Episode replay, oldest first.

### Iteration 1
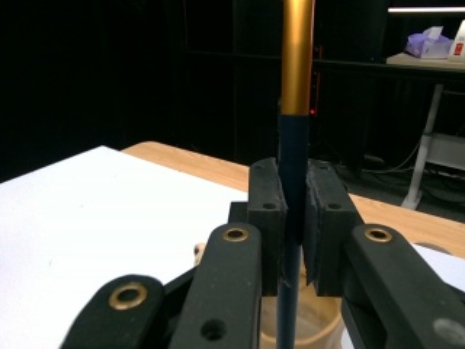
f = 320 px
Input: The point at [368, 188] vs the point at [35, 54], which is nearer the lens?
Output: the point at [35, 54]
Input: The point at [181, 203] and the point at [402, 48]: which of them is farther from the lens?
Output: the point at [402, 48]
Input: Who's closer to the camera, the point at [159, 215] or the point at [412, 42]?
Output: the point at [159, 215]

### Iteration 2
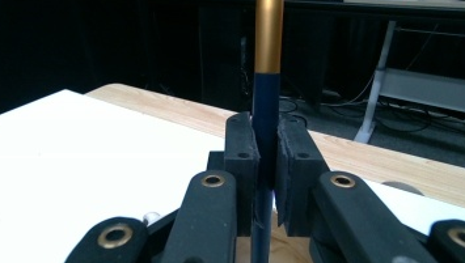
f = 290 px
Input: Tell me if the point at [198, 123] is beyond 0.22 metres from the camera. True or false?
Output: true
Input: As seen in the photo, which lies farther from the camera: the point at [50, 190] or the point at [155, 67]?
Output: the point at [155, 67]
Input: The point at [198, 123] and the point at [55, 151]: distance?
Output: about 0.188 metres
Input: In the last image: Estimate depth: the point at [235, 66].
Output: about 1.507 metres

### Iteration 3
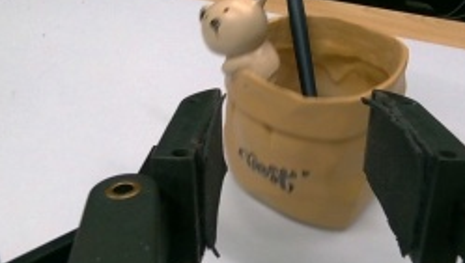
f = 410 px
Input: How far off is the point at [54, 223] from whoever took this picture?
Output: about 0.217 metres
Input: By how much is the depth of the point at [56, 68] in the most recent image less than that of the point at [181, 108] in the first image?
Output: 1.141 metres

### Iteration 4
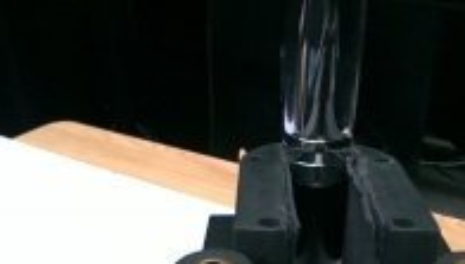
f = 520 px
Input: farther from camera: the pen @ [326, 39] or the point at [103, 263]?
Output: the point at [103, 263]
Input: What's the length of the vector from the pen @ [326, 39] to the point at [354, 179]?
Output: about 0.022 metres
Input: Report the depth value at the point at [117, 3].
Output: about 1.423 metres
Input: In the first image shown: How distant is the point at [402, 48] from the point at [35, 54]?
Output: about 1.436 metres
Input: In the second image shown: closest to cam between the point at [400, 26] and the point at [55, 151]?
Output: the point at [55, 151]
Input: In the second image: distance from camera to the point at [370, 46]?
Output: about 1.565 metres
